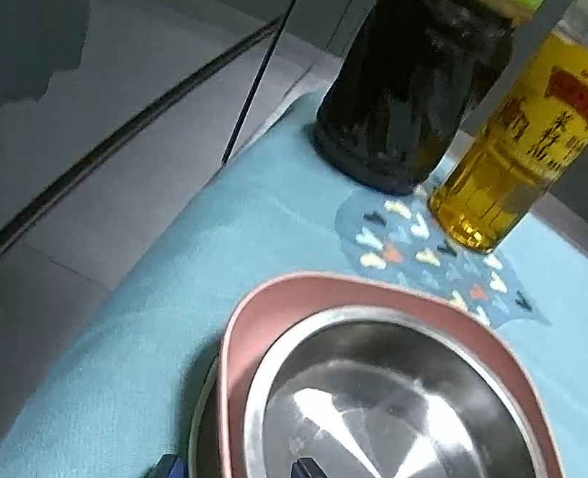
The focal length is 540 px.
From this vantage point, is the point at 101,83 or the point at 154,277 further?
the point at 101,83

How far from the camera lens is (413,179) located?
1.057 ft

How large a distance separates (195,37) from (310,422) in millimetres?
415

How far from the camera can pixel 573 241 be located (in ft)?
5.585

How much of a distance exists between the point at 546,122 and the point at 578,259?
0.180 m

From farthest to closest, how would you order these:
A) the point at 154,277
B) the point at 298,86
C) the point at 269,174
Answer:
the point at 298,86, the point at 269,174, the point at 154,277

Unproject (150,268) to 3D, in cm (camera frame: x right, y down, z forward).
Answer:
(-6.0, 1.2, 22.0)

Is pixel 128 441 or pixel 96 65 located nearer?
pixel 128 441

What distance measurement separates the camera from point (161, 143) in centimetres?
53.9

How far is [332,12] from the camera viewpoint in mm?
1299

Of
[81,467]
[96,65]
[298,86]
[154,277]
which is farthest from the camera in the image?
[298,86]

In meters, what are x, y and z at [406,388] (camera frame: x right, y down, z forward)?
(0.043, 0.055, 0.195)

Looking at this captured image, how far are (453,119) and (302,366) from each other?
18.6cm

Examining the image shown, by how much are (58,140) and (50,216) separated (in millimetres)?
68

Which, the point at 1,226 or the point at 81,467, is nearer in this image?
the point at 81,467

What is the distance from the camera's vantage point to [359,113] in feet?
0.989

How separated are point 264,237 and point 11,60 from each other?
0.154 metres

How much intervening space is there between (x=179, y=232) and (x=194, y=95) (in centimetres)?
36.7

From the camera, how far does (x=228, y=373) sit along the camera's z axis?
0.154 metres

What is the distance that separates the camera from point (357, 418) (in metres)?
0.185

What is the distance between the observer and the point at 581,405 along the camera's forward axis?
0.908 ft

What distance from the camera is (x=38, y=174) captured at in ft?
1.056

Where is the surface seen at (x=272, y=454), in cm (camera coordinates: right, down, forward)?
(-0.6, 6.7, 16.0)
